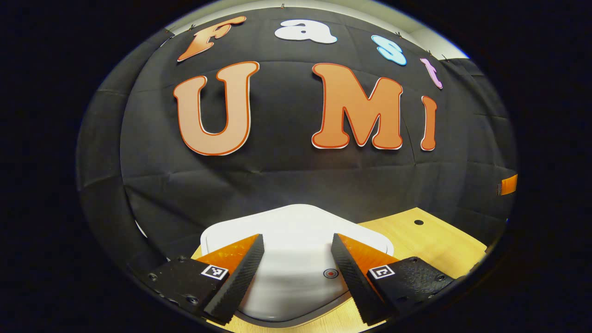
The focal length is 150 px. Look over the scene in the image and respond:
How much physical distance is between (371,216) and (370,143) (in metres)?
0.377

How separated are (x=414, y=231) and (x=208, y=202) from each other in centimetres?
87.1

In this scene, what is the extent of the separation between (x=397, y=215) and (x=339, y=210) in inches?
14.91

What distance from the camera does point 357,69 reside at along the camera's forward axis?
36.6 centimetres

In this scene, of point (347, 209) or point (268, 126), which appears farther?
point (347, 209)

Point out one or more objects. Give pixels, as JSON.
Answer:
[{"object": "bench", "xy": [430, 240]}, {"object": "bin", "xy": [296, 259]}]

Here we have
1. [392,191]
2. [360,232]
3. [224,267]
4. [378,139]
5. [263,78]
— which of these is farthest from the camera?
[392,191]

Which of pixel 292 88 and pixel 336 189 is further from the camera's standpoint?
pixel 336 189

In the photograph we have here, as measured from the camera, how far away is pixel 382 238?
0.161 m

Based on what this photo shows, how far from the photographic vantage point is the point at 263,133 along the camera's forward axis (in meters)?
0.401

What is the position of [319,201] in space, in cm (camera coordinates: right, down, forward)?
(8.4, 12.4, 51.3)

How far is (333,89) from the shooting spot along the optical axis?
374 mm

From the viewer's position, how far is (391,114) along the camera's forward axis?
0.417 m

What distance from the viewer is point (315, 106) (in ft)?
1.277

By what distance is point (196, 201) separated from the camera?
45.9cm

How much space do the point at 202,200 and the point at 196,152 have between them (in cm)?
20.8

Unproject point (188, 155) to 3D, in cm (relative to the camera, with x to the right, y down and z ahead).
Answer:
(-36.8, -6.0, 40.6)

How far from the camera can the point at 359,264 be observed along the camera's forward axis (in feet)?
0.250
